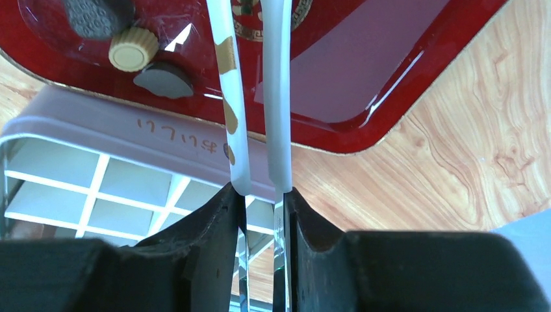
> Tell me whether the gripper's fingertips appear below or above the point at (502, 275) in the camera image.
Above
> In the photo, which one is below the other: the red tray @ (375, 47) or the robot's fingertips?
The robot's fingertips
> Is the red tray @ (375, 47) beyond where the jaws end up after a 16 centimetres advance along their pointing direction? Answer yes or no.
No
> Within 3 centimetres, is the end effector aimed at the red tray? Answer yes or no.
No
